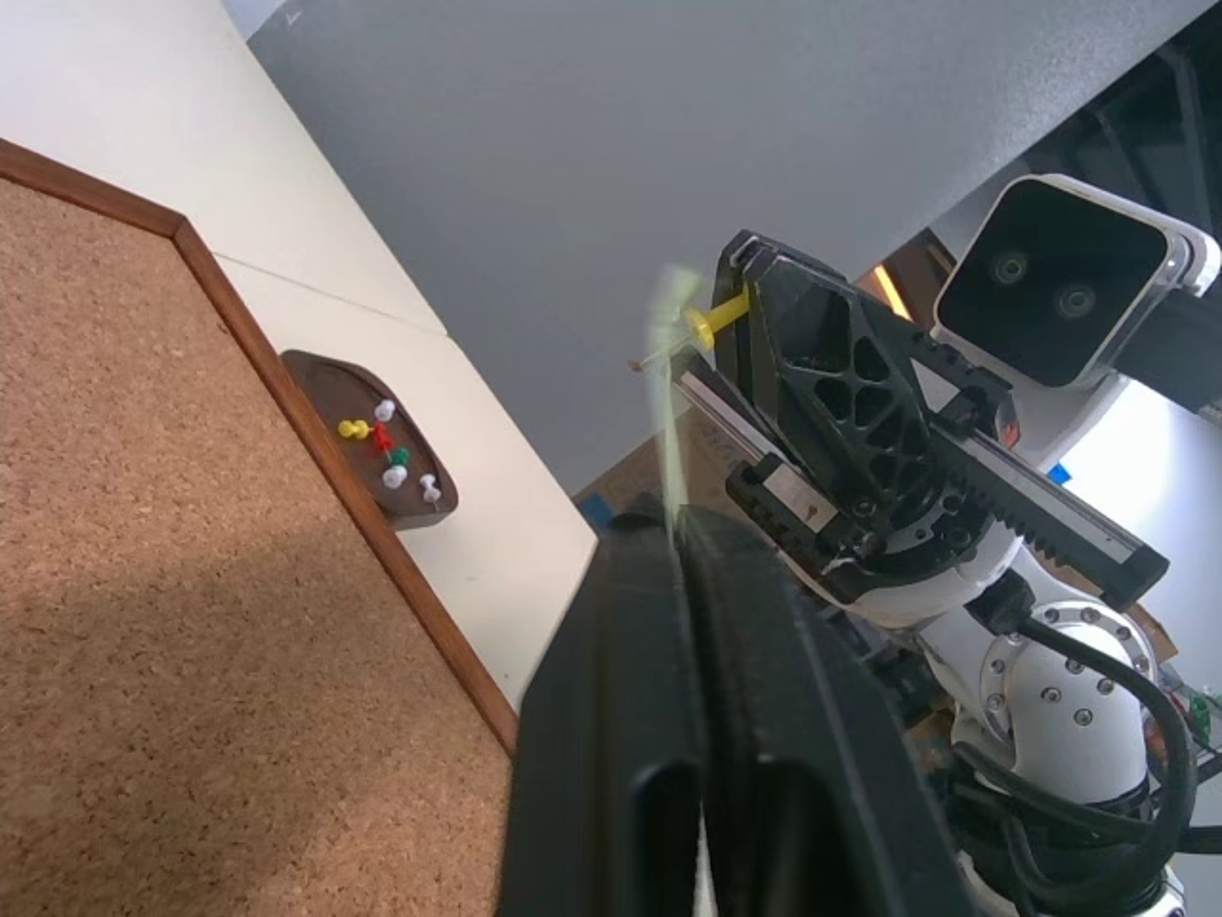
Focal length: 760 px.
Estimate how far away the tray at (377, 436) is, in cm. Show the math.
Real size ≈ 9.3 cm
Opposite edges: (323, 355), (435, 522)
Size in pixels = √((435 − 323)² + (522 − 355)²) = 201 px
Depth = focal length × real size / size in pixels = 760 × 9.3 / 201 = 35.2 cm
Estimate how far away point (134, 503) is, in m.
0.189
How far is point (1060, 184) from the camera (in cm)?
17.5
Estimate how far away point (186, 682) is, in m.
0.168
